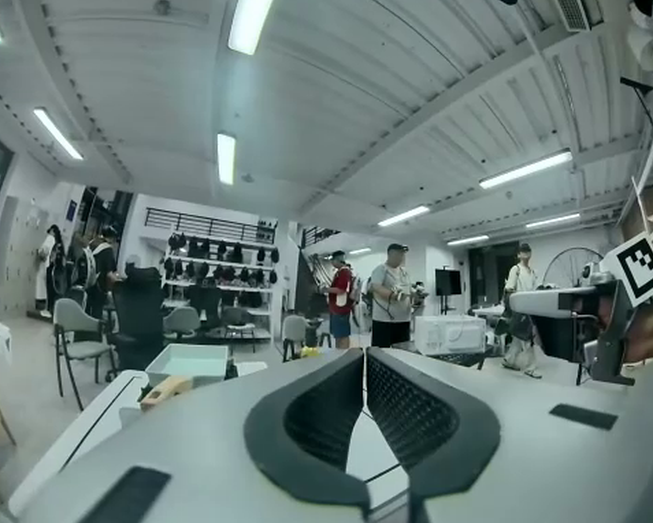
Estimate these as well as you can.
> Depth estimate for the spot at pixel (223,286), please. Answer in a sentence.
Along the camera's viewing axis, the spot at pixel (223,286) is 348 centimetres out.
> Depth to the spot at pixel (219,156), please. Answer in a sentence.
Looking through the camera, the spot at pixel (219,156) is about 223 centimetres away.
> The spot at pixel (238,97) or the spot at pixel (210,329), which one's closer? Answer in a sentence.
Of the two, the spot at pixel (210,329) and the spot at pixel (238,97), the one nearest the camera is the spot at pixel (238,97).
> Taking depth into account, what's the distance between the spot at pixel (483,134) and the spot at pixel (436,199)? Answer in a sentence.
The Euclidean distance from the spot at pixel (483,134) to the spot at pixel (436,199) measures 175 centimetres.
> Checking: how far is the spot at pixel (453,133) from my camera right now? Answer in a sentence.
The camera sees the spot at pixel (453,133) at a depth of 181 centimetres.
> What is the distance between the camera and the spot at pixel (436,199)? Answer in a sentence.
The spot at pixel (436,199) lies at roughly 339 centimetres from the camera.
